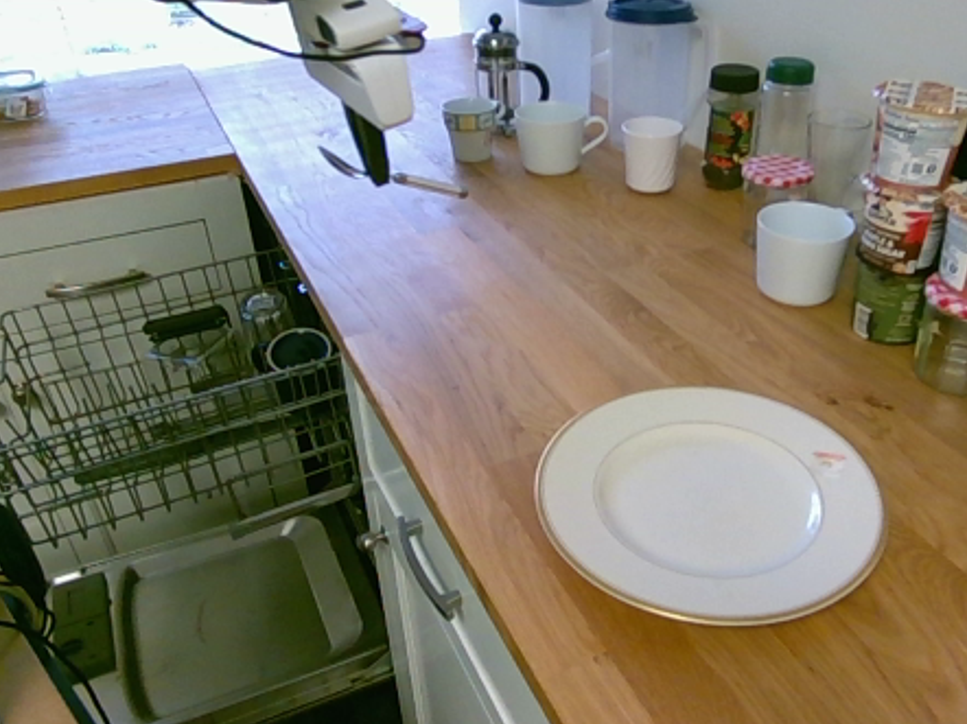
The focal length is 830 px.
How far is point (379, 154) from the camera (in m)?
0.899
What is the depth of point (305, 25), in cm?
78.0
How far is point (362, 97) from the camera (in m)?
0.805
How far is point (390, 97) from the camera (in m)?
0.783
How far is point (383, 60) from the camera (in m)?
0.768
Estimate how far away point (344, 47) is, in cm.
74.8
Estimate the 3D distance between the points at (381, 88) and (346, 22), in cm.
6.2
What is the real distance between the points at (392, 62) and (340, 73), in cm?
8.7
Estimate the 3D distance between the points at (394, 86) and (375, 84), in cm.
1.9
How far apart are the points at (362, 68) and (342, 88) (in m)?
0.095
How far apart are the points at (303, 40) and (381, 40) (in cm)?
17.2
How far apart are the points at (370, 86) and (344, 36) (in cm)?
4.8
